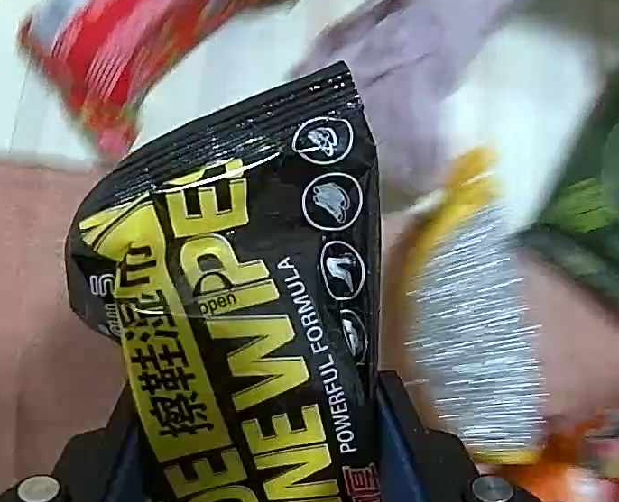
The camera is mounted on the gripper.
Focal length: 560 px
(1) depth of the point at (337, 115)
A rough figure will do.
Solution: 4 in
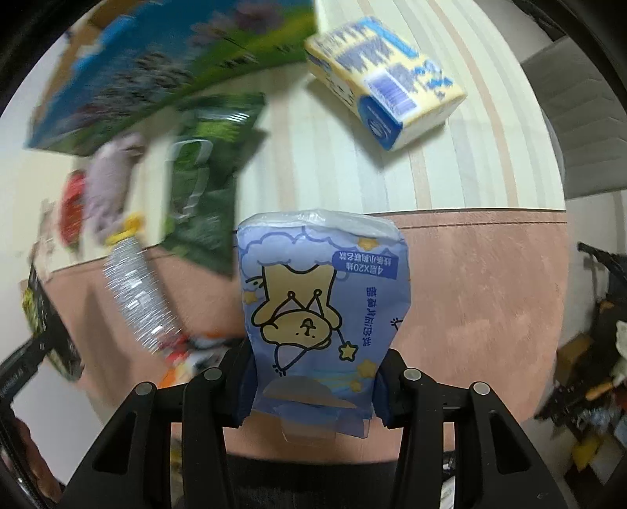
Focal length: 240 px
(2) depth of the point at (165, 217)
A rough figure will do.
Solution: 5 in
